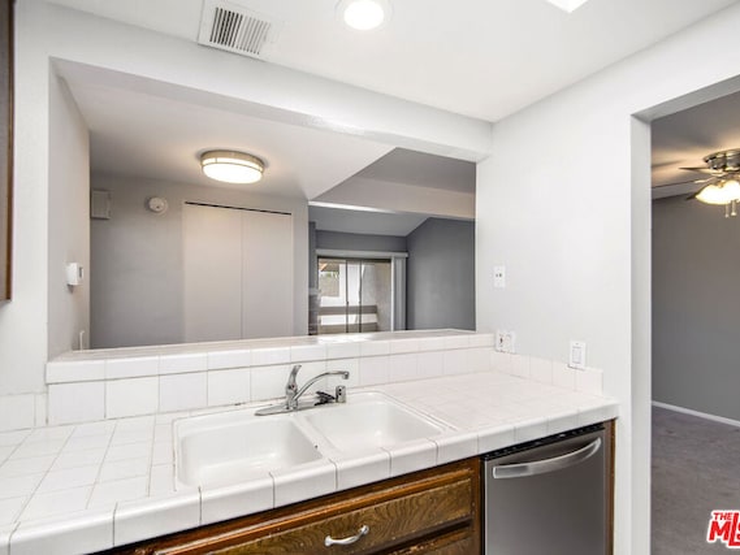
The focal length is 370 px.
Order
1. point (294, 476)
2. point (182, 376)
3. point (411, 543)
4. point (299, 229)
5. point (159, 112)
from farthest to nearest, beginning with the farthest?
point (299, 229) > point (159, 112) > point (182, 376) > point (411, 543) > point (294, 476)

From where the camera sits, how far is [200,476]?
120 cm

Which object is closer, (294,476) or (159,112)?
(294,476)

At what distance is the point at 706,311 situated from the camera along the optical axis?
13.3 feet

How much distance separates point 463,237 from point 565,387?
388cm

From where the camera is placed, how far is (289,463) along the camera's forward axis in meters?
1.32

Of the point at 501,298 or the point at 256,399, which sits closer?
the point at 256,399

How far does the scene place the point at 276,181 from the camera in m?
3.11

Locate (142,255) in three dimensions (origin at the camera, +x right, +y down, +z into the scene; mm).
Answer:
(-1883, -182, 2993)

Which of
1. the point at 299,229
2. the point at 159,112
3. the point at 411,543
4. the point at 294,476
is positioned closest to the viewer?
the point at 294,476

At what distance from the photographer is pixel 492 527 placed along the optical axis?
1236mm

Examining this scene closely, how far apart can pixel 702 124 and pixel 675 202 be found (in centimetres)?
224

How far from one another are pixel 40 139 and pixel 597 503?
2.39 metres

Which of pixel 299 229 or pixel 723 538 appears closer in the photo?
pixel 723 538

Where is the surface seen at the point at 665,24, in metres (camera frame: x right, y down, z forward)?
(1.03, -0.89, 1.36)

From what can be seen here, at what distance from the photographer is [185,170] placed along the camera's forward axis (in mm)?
2784

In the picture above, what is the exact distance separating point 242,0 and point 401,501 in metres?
1.62

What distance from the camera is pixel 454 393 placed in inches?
66.0

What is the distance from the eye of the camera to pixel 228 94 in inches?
56.8

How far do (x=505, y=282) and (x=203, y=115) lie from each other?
1778mm

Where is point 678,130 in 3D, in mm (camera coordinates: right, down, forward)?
(2015, -964, 2542)

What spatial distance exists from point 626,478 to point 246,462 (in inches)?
59.4

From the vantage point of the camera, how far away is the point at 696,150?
9.55ft
